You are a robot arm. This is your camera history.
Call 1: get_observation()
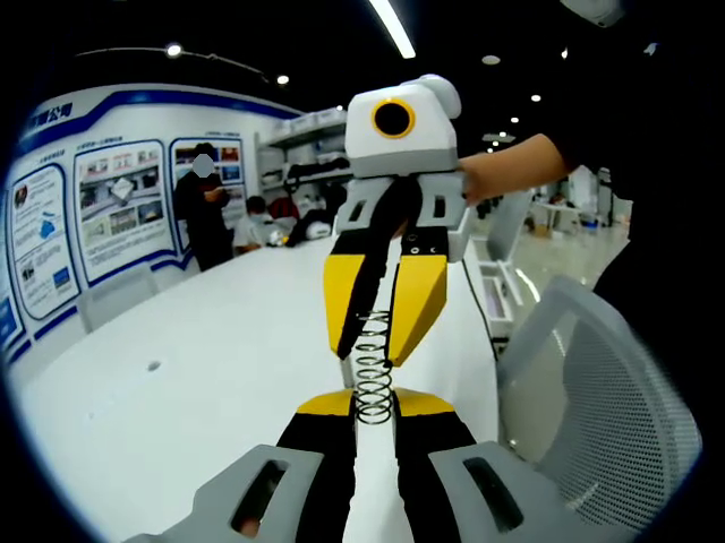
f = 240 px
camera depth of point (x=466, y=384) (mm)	292
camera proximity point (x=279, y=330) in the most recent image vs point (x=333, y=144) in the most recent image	point (x=279, y=330) in the most recent image
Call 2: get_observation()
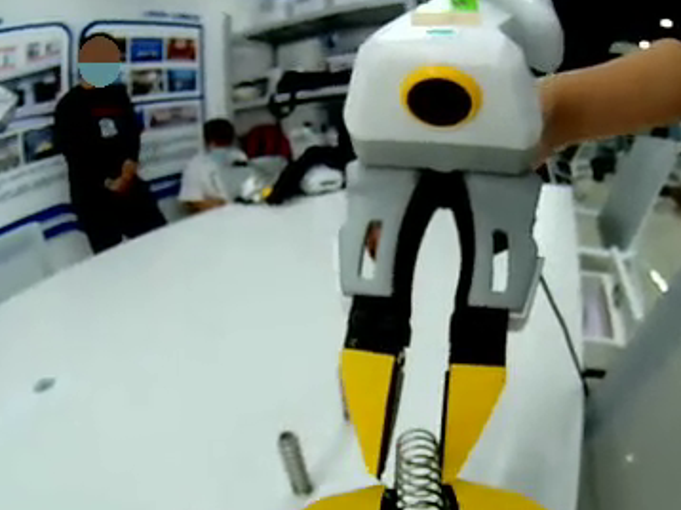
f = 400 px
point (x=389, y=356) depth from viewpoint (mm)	140
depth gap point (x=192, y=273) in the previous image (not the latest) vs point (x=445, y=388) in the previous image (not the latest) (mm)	1587
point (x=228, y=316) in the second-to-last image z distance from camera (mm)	537
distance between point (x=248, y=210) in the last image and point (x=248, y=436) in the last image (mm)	1059
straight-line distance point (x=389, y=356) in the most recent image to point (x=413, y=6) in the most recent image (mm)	2375
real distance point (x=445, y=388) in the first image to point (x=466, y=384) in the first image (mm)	31
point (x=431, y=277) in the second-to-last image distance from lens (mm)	96
